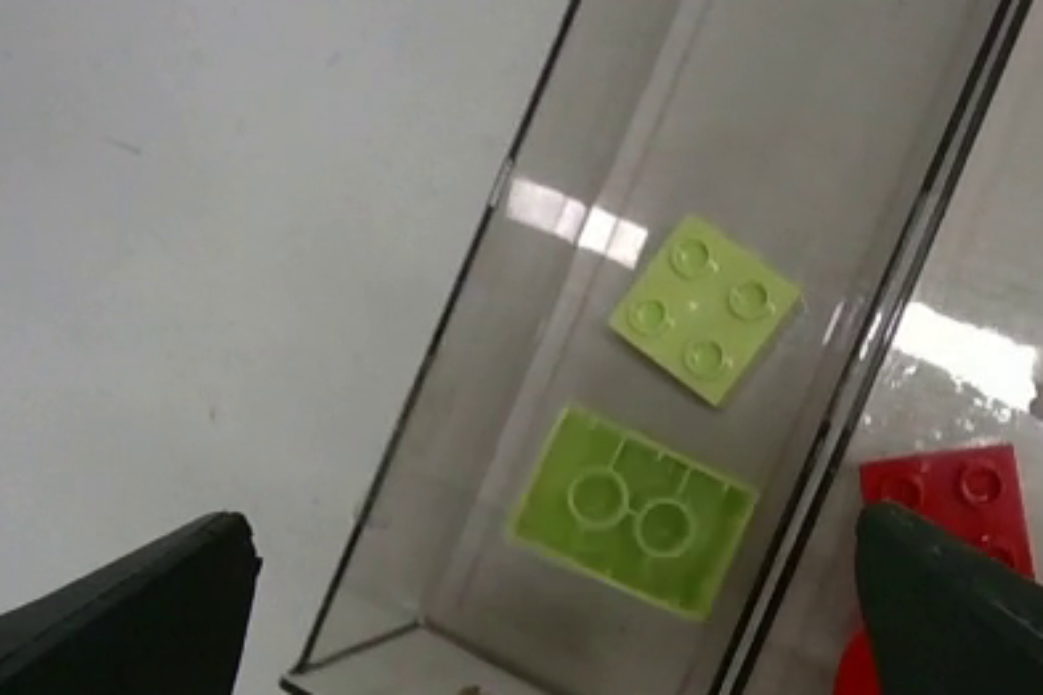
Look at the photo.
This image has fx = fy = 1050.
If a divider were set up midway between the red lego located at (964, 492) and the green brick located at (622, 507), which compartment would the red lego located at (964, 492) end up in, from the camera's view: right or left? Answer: right
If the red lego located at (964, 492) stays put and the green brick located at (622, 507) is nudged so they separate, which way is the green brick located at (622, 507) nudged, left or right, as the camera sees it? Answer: left
